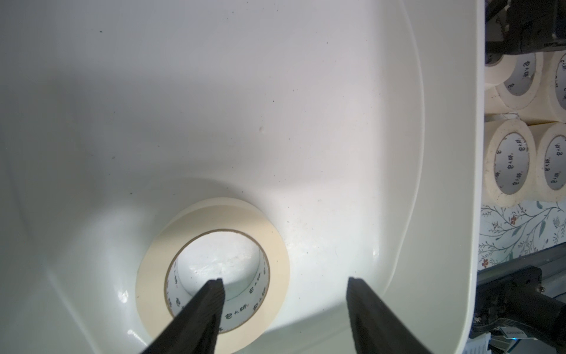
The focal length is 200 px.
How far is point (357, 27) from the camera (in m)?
0.218
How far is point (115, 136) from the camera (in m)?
0.160
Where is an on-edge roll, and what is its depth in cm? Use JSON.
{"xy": [510, 150], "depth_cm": 29.3}
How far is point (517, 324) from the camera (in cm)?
32.1
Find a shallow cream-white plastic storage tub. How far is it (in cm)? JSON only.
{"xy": [307, 108], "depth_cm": 20.7}
